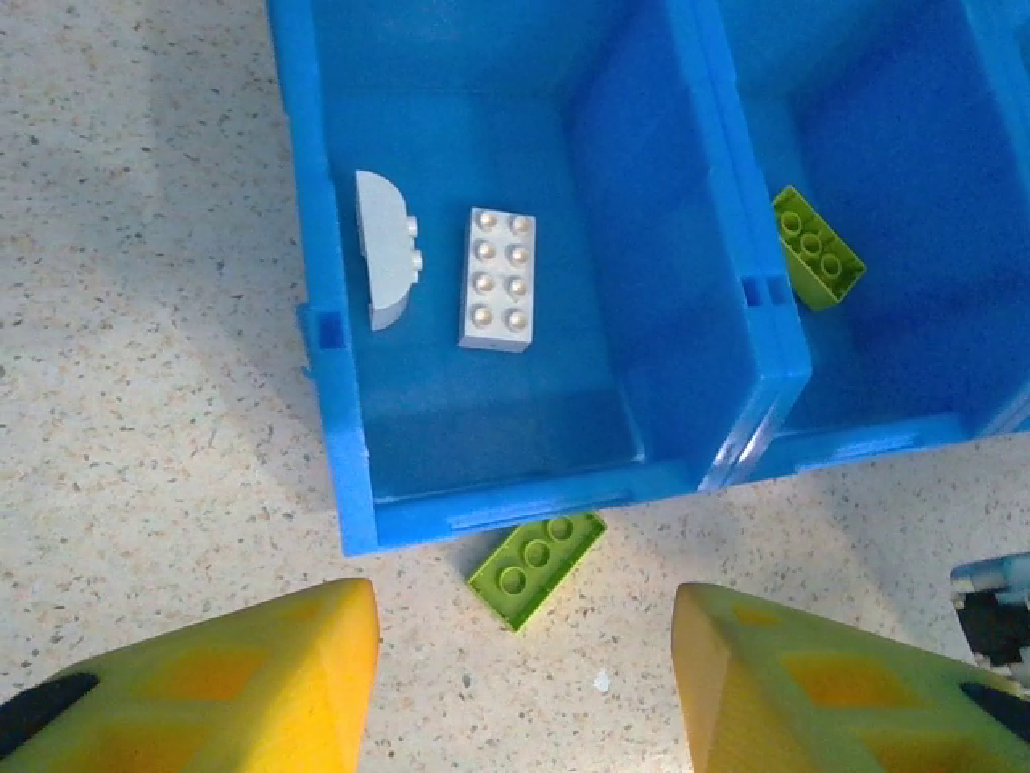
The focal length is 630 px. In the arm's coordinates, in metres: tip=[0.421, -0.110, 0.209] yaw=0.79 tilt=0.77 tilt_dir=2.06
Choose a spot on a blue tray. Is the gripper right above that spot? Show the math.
Blue tray: pixel (499, 491)
Spot straight below the gripper: (404, 570)
Gap right in the picture ≈ 0.029 m
Gap up in the picture ≈ 0.030 m
Picture right, in the arm's axes = (cos(yaw), sin(yaw)) = (cos(0.79), sin(0.79)) = (0.704, 0.710)
Picture up, in the arm's axes = (-sin(yaw), cos(yaw)) = (-0.710, 0.704)
Move = gap right · picture right + gap up · picture up = 0.029 · (0.704, 0.710) + 0.030 · (-0.710, 0.704) = (-0.001, 0.042) m
New position = tip + move = (0.421, -0.110) + (-0.001, 0.042) = (0.420, -0.068) m
Distance to move = √((-0.001)² + 0.042²) = 0.042 m
Lined up (within 0.02 m)? 0.042 ≥ 0.02, so no
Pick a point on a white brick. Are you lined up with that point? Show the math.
White brick: pixel (496, 277)
Spot straight below the gripper: (404, 570)
Gap right in the picture ≈ 0.032 m
Gap up in the picture ≈ 0.131 m
Picture right, in the arm's axes = (cos(yaw), sin(yaw)) = (cos(0.79), sin(0.79)) = (0.704, 0.710)
Picture up, in the arm's axes = (-sin(yaw), cos(yaw)) = (-0.710, 0.704)
Move = gap right · picture right + gap up · picture up = 0.032 · (0.704, 0.710) + 0.131 · (-0.710, 0.704) = (-0.070, 0.115) m
New position = tip + move = (0.421, -0.110) + (-0.070, 0.115) = (0.351, 0.005) m
Distance to move = √((-0.070)² + 0.115²) = 0.135 m
Lined up (within 0.02 m)? 0.135 ≥ 0.02, so no
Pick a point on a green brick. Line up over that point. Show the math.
Green brick: pixel (815, 247)
Spot straight below the gripper: (404, 570)
Gap right in the picture ≈ 0.212 m
Gap up in the picture ≈ 0.170 m
Picture right, in the arm's axes = (cos(yaw), sin(yaw)) = (cos(0.79), sin(0.79)) = (0.704, 0.710)
Picture up, in the arm's axes = (-sin(yaw), cos(yaw)) = (-0.710, 0.704)
Move = gap right · picture right + gap up · picture up = 0.212 · (0.704, 0.710) + 0.170 · (-0.710, 0.704) = (0.029, 0.270) m
New position = tip + move = (0.421, -0.110) + (0.029, 0.270) = (0.450, 0.160) m
Distance to move = √(0.029² + 0.270²) = 0.272 m
Lined up to begin with (within 0.02 m)? 0.272 ≥ 0.02, so no
